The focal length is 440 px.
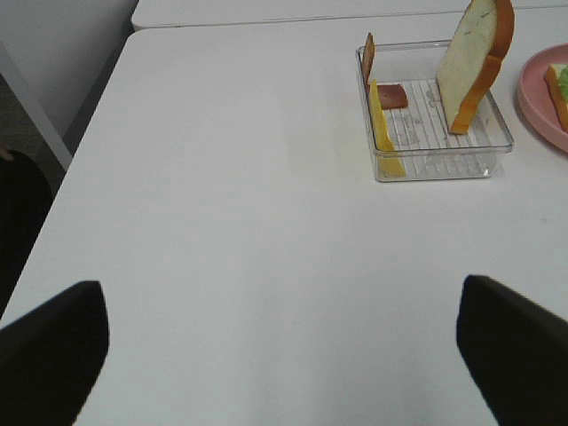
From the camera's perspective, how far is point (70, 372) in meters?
0.101

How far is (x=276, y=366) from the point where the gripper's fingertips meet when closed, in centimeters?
24.6

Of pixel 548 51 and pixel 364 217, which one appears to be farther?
pixel 548 51

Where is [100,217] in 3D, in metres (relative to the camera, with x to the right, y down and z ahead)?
(-0.187, 0.025, 0.454)

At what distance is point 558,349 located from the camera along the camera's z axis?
0.271 ft

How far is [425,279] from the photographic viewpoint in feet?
1.269

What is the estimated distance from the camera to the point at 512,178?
1.503 ft

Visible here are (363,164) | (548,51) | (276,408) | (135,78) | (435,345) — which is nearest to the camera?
(276,408)

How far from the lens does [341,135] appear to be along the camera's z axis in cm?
51.5

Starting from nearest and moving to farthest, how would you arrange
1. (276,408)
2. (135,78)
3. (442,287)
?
1. (276,408)
2. (442,287)
3. (135,78)

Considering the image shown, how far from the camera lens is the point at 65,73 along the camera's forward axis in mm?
625

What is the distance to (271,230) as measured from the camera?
43.1 centimetres

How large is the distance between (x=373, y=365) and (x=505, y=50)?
0.317m

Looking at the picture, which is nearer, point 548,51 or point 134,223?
point 134,223

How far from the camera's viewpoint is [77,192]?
47.8cm

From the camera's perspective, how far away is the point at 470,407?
0.317m

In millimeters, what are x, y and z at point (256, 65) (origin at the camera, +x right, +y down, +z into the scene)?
(-36, -180, 616)

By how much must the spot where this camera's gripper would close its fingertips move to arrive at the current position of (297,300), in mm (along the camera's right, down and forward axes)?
(13, 61, 259)

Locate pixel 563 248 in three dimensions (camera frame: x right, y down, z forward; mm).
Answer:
(254, 49, 401)

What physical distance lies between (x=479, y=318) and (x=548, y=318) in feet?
0.063

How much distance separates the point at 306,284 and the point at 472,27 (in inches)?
12.87

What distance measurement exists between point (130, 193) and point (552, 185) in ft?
1.435

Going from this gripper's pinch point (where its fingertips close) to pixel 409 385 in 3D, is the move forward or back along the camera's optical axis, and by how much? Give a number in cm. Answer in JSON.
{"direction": "forward", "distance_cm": 20.8}

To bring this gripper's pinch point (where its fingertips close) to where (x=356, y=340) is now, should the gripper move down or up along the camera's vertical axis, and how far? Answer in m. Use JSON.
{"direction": "down", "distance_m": 0.086}

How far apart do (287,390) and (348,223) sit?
167mm

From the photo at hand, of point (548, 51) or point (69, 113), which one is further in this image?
point (69, 113)

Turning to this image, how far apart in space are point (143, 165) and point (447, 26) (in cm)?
47.9
